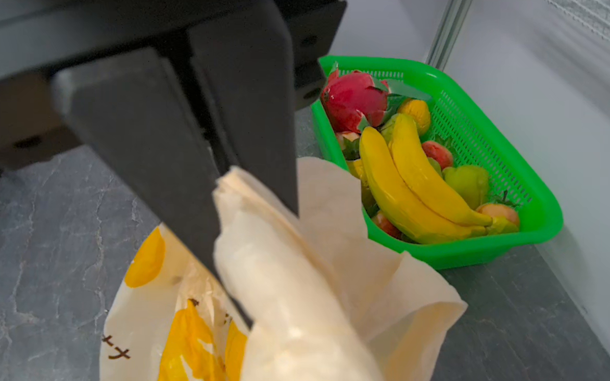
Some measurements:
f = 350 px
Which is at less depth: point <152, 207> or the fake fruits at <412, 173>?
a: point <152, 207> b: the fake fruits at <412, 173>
a
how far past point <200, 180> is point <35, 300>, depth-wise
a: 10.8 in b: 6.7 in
a
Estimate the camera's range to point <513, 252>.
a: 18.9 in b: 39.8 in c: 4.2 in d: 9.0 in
a
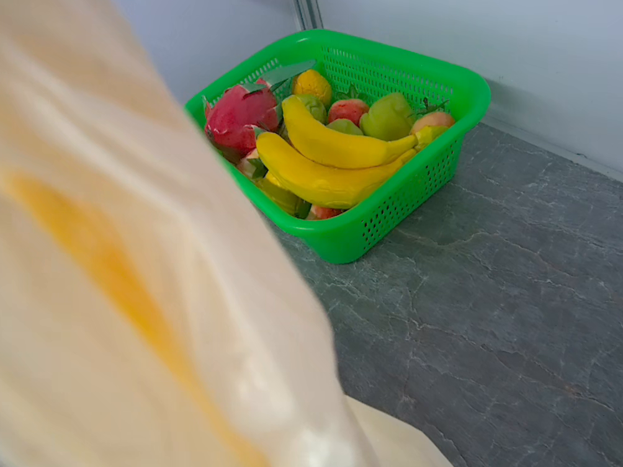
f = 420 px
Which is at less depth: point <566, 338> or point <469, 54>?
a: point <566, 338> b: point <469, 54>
a
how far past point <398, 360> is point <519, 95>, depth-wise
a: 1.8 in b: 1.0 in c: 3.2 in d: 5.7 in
d
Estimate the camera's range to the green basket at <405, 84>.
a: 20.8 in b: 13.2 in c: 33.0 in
a
